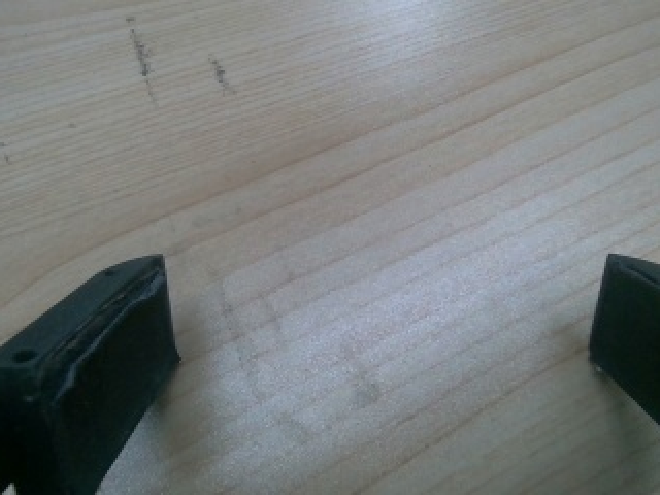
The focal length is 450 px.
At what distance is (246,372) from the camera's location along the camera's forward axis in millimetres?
97

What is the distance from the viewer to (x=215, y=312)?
0.103 metres

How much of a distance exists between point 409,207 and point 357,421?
53 millimetres

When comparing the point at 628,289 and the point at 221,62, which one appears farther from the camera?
the point at 221,62

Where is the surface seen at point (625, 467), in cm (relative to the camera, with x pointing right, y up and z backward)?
(5.8, -4.3, -8.7)

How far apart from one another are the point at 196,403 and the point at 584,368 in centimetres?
8.3

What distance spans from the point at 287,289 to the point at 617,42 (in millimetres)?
132

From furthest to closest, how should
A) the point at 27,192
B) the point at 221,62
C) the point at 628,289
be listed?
the point at 221,62 > the point at 27,192 > the point at 628,289

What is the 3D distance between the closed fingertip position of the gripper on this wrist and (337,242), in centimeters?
1.3

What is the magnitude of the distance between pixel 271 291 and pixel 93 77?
0.092 meters

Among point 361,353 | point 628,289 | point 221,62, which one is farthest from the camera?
point 221,62

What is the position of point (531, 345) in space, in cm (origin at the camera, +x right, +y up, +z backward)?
(4.4, -2.2, -9.8)

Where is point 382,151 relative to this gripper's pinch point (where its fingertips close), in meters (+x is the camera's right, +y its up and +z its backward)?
(0.004, 0.034, -0.009)

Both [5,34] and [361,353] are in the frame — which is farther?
[5,34]

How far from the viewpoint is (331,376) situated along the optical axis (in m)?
0.096

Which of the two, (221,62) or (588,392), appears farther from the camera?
(221,62)

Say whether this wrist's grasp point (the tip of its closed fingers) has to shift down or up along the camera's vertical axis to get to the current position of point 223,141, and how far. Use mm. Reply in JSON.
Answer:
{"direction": "up", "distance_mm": 37}

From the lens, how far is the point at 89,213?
4.55 inches

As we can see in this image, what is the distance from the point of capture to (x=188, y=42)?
14.4 centimetres

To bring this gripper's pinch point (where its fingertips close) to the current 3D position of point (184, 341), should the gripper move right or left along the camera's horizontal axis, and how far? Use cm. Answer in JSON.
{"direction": "left", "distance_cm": 4.3}

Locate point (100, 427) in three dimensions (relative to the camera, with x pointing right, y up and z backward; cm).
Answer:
(-3.4, -2.6, -6.5)

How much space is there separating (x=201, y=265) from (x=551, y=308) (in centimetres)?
8.3

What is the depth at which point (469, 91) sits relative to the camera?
13.2 cm

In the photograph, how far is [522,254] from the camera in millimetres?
108

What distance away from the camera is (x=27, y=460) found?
0.184ft

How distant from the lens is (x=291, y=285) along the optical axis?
0.105m

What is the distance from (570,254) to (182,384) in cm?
9.5
